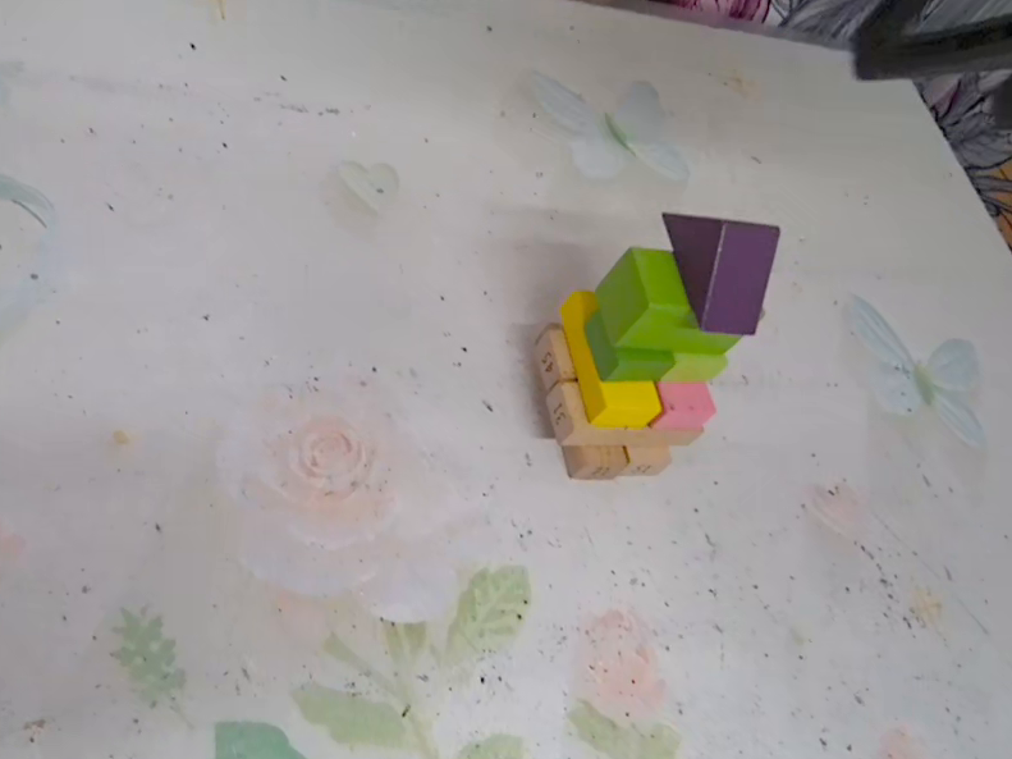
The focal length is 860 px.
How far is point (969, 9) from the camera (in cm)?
23.4
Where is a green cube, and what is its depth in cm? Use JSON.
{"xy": [645, 306], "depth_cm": 35.1}
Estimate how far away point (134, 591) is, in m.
0.32
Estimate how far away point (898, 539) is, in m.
0.47
